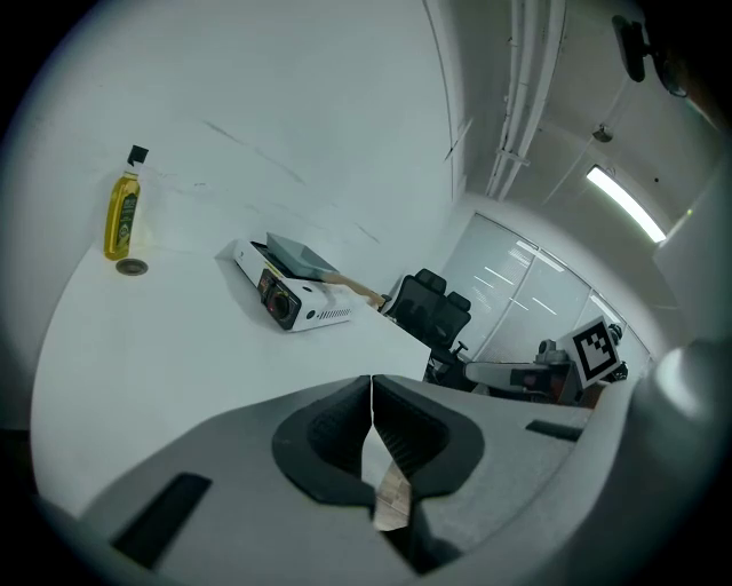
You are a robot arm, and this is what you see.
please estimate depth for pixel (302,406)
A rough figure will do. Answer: 66 millimetres.
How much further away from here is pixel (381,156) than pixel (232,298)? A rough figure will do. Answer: That's about 357 millimetres.
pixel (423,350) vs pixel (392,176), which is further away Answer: Pixel (392,176), by depth.
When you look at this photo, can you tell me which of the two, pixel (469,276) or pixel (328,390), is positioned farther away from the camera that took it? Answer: Pixel (469,276) is more distant.
